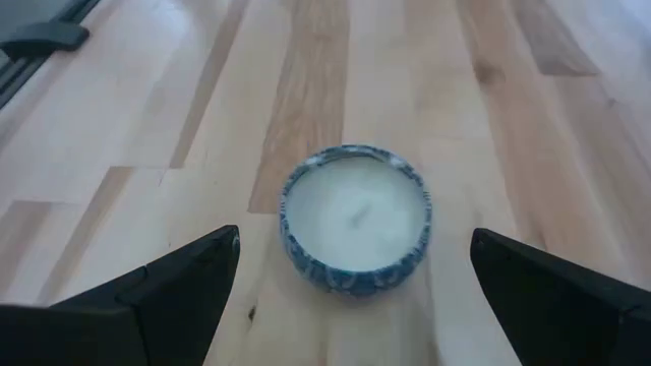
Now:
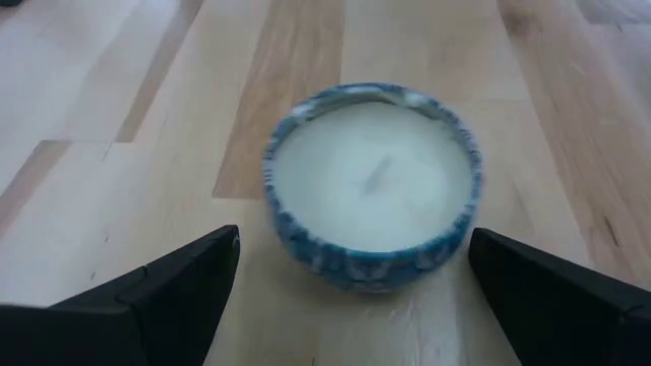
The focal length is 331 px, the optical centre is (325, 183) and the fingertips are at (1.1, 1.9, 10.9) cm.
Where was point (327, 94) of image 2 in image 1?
[332, 149]
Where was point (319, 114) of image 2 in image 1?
[326, 162]
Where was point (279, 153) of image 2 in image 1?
[293, 189]
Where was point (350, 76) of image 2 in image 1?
[352, 120]
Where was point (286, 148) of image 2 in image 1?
[298, 187]
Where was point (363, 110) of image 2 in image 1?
[358, 161]
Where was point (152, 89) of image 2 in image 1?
[194, 124]
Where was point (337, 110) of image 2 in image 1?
[339, 160]
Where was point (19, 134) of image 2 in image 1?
[92, 161]
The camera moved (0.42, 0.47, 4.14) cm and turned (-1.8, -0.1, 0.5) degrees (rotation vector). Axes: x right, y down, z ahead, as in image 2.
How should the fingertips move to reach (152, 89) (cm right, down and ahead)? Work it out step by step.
Match in image 1: (194, 124)
Lens distortion: small
Corrected for the turn = (194, 124) rotated by (1.8, 0.1, -0.5) degrees = (193, 114)
Parallax in x = 193 - 152 = 41 px
Pixels from centre = 193 - 325 = -132 px
Depth = (focal length * move right - pixels from centre * move ahead) / parallax = (331 * 0.42 - (-132) * 4.14) / 41 = (139.02 - (-546.48)) / 41 = 685.5 / 41 = 16.7 cm
Right of the camera = (x - centre x) * depth / focal length = (152 - 325) * 16.7 / 331 = -8.7 cm
Down from the camera = (y - centre y) * depth / focal length = (89 - 183) * 16.7 / 331 = -4.7 cm
From the fingertips = (right, down, depth) - fingertips = (-8.7, -4.7, 16.7) - (1.1, 1.9, 10.9) = (-9.8, -6.6, 5.8) cm
Between the fingers? no
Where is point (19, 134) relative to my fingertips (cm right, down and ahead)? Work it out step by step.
Match in image 1: (92, 161)
Lens distortion: small
Corrected for the turn = (92, 161) rotated by (1.8, 0.1, -0.5) degrees = (92, 153)
Parallax in x = 92 - 19 = 73 px
Pixels from centre = 92 - 325 = -233 px
Depth = (focal length * move right - pixels from centre * move ahead) / parallax = (331 * 0.42 - (-233) * 4.14) / 73 = (139.02 - (-964.62)) / 73 = 1103.64 / 73 = 15.1 cm
Right of the camera ≈ -14.1 cm
Down from the camera ≈ -2.3 cm
From the fingertips = (right, down, depth) - fingertips = (-14.1, -2.3, 15.1) - (1.1, 1.9, 10.9) = (-15.2, -4.2, 4.2) cm
Between the fingers? no
